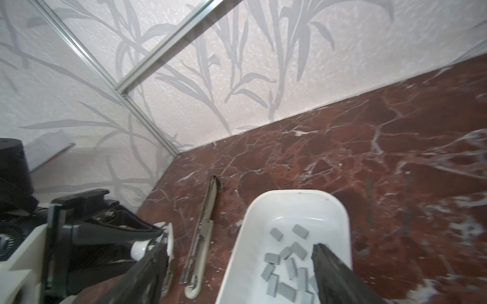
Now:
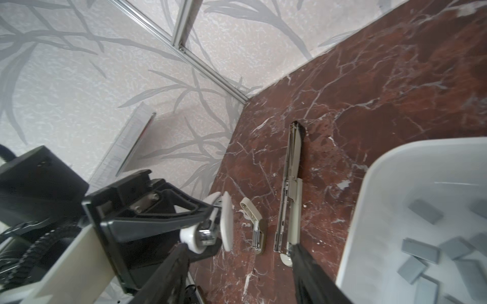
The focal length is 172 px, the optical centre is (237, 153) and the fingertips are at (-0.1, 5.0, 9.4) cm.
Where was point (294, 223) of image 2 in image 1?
[201, 257]
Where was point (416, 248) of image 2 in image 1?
[270, 257]
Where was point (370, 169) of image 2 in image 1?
[249, 206]
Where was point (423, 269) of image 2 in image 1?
[272, 270]
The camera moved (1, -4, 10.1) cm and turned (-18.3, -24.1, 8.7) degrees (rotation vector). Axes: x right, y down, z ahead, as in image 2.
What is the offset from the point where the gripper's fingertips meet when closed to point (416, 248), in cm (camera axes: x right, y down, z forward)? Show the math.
Same point in image 1: (270, 257)
Lens distortion: small
Corrected for the turn = (270, 257) rotated by (18.3, 24.1, -8.7) degrees = (360, 193)
Disparity in x = 360 - 416 = -56 px
Pixels from centre = 360 - 237 = 123 px
Depth = (focal length · move right - pixels from centre · move ahead) / disparity = (172 · 1 - 123 · 10.1) / (-56) = (172 - 1242.3) / (-56) = -1070.3 / (-56) = 19.1 cm
Right of the camera ≈ 20.1 cm
Down from the camera ≈ 9.9 cm
From the fingertips = (right, down, depth) - fingertips = (20.1, 9.9, 19.1) - (-0.1, 5.0, 9.4) = (20.2, 4.9, 9.7) cm
Between the fingers? no
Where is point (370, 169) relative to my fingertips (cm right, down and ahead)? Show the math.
Same point in image 1: (249, 206)
Lens distortion: small
Corrected for the turn = (249, 206) rotated by (18.3, 24.1, -8.7) degrees = (331, 143)
Disparity in x = 331 - 370 = -39 px
Pixels from centre = 331 - 237 = 94 px
Depth = (focal length · move right - pixels from centre · move ahead) / disparity = (172 · 1 - 94 · 10.1) / (-39) = (172 - 949.4) / (-39) = -777.4 / (-39) = 19.9 cm
Right of the camera ≈ 15.5 cm
Down from the camera ≈ 1.7 cm
From the fingertips = (right, down, depth) - fingertips = (15.5, 1.7, 19.9) - (-0.1, 5.0, 9.4) = (15.6, -3.3, 10.5) cm
Between the fingers? no
